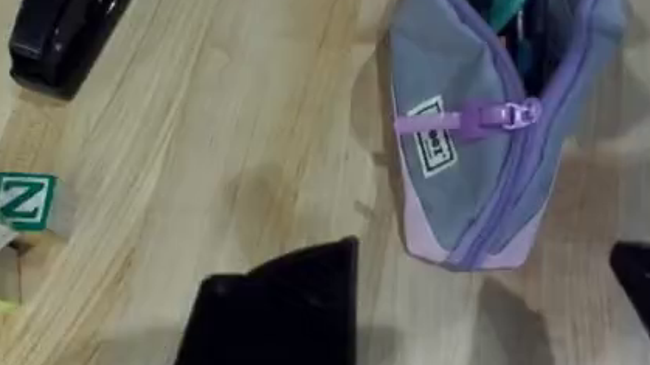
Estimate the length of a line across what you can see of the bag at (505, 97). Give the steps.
Real size ≈ 10.2 cm
Edge pixels: (390, 97), (585, 97)
Size in the image = 585 - 390 = 195 px
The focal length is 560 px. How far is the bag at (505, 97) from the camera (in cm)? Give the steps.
Distance from the camera = focal length × real size / size in the image = 560 × 10.2 / 195 = 29.3 cm
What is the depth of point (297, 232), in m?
0.323
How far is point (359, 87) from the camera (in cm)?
35.6
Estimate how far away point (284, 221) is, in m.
0.325
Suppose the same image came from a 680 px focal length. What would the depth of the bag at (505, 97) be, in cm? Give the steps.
Distance from the camera = focal length × real size / size in the image = 680 × 10.2 / 195 = 35.6 cm
